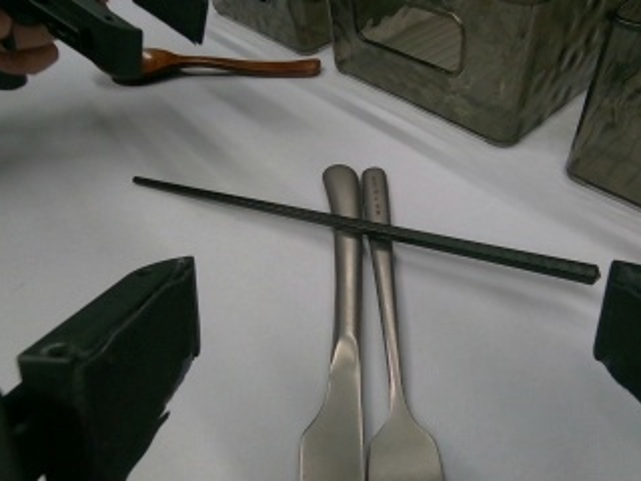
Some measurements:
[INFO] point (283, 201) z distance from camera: 0.229 metres.
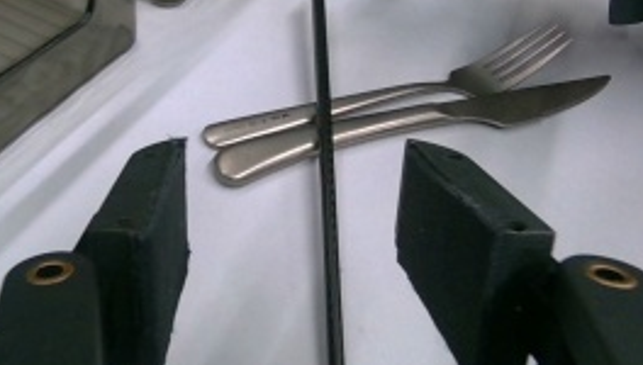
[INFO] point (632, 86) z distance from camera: 0.306 metres.
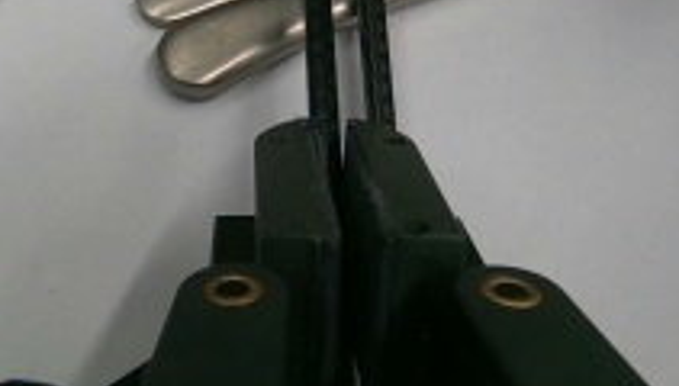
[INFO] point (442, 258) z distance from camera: 0.077 metres.
